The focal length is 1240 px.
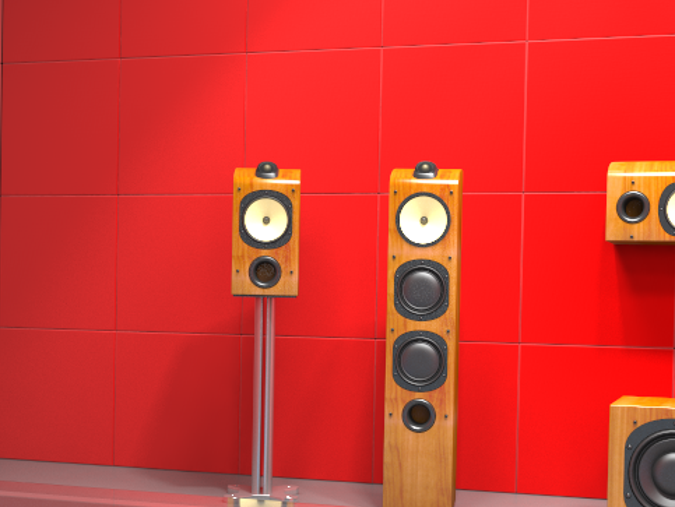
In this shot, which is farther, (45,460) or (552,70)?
(45,460)

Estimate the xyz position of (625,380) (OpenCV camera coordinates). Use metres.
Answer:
(0.93, 0.41, 3.97)

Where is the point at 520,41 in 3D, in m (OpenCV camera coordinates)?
(0.61, -0.70, 4.14)

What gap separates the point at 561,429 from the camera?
159 inches

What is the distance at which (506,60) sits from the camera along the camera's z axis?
414 centimetres

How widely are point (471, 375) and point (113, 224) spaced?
144cm

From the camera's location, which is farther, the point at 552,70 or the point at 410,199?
the point at 552,70

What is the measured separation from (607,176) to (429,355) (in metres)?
0.91

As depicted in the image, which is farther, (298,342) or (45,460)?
(45,460)

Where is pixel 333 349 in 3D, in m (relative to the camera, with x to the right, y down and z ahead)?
(-0.01, 0.34, 4.30)

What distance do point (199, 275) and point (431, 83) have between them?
3.52 ft

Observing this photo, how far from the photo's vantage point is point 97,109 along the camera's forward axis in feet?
15.2

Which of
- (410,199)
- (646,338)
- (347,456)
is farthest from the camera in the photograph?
(347,456)

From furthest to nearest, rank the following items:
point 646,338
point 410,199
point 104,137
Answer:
1. point 104,137
2. point 646,338
3. point 410,199

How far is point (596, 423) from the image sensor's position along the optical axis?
13.1ft

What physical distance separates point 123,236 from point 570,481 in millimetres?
1834

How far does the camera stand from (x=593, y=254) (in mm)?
4024

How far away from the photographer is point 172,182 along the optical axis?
4.52m

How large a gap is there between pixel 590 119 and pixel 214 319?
1484mm

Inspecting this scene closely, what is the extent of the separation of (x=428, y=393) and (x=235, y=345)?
1.01m

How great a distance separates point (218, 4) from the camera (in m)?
4.49

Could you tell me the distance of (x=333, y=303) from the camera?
431 cm

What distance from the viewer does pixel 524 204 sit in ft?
13.5
